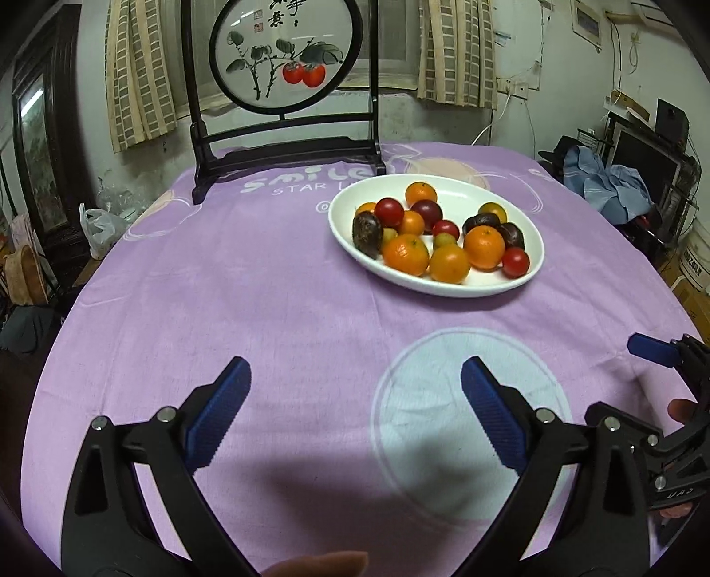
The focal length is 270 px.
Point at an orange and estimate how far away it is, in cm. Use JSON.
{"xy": [405, 253], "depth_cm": 23.6}
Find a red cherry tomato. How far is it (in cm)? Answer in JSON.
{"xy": [516, 261], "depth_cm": 23.0}
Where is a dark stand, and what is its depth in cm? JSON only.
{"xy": [338, 147], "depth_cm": 47.7}
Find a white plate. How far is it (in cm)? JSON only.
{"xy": [459, 199], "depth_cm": 37.4}
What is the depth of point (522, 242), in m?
0.252
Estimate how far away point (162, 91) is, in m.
0.666
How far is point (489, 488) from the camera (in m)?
0.120
